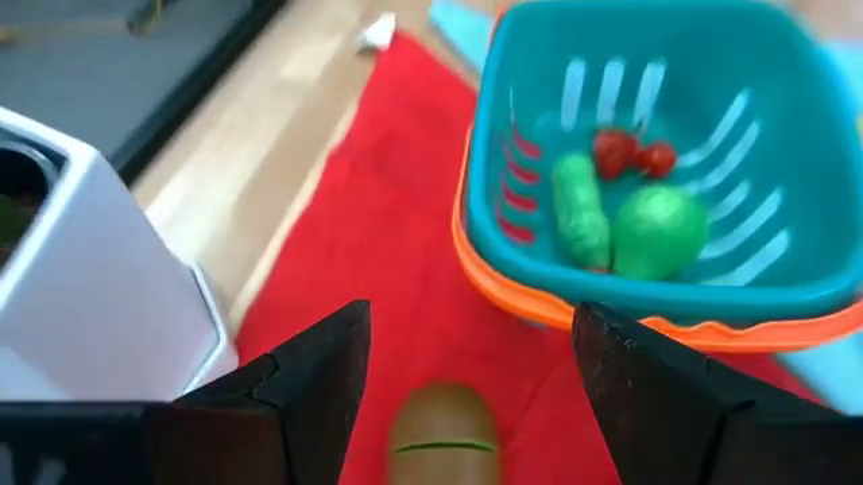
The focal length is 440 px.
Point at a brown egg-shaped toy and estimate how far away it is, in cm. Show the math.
Location: (441, 431)
Edges: (390, 434), (495, 434)
Apparent size = 495 - 390 = 105 px
Physical size ≈ 4.4 cm
Distance from the camera = focal length * physical size / apparent size = 440 * 4.4 / 105 = 18.4 cm
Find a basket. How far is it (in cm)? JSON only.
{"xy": [642, 65], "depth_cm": 30.2}
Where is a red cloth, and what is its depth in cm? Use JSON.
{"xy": [367, 249], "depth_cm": 28.6}
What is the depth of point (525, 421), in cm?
21.7
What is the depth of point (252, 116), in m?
0.383
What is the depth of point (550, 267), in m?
0.166
